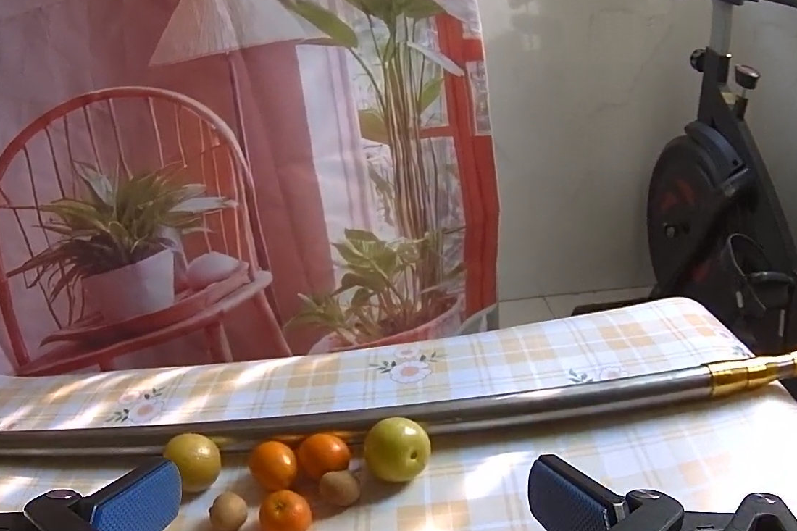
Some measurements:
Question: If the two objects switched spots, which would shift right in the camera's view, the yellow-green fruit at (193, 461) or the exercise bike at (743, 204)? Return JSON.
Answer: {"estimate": "the yellow-green fruit"}

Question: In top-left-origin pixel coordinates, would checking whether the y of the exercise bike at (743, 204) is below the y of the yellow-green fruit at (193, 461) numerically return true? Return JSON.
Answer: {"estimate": "yes"}

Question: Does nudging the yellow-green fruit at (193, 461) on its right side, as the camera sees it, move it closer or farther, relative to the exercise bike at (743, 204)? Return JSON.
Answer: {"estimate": "farther"}

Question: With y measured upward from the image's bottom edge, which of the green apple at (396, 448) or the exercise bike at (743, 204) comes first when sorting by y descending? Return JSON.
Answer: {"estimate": "the exercise bike"}

